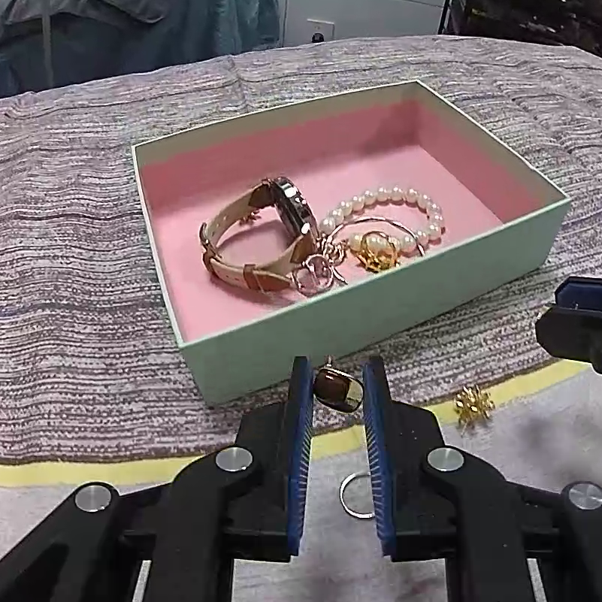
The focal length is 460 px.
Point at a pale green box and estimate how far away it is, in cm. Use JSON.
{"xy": [237, 361], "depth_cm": 17.0}
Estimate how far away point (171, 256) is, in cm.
24.6
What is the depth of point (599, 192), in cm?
29.4
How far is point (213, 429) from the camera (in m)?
0.177
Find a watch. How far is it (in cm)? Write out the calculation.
Position in the image: (275, 276)
Endpoints: (218, 278), (310, 211)
Size in pixels = sqrt((310 - 218)**2 + (278 - 211)**2) = 114 px
True size ~ 5.7 cm
Depth = focal length * true size / size in pixels = 460 * 5.7 / 114 = 23.0 cm
